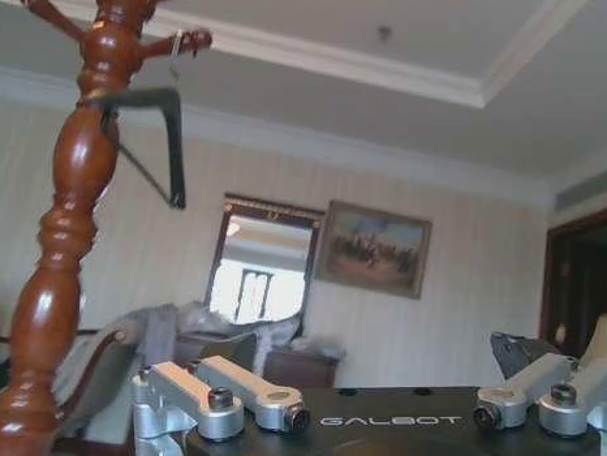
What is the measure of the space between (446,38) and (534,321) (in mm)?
2320

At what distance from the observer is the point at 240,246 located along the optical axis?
3749mm

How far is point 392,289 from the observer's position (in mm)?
3800

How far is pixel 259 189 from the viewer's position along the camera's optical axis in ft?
12.74

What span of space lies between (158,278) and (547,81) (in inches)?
110.38

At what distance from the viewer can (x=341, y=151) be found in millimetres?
3984

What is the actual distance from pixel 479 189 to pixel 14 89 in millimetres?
3584

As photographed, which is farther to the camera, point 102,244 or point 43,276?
point 102,244

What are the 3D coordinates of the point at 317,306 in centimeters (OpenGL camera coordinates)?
(10.5, -57.2, -374.1)

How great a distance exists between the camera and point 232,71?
3.27m

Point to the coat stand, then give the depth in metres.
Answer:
(65, 244), 0.721 metres

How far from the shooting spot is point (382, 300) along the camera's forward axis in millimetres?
3782

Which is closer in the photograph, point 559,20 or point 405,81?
point 559,20

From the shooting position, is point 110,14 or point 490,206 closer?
point 110,14

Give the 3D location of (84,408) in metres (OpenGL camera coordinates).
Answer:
(-1.218, -1.007, -2.965)

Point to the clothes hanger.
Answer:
[158, 140]

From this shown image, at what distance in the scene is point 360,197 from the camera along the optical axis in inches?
154.43

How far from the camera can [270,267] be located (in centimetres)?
373.6

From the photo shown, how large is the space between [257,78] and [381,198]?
1.31 meters
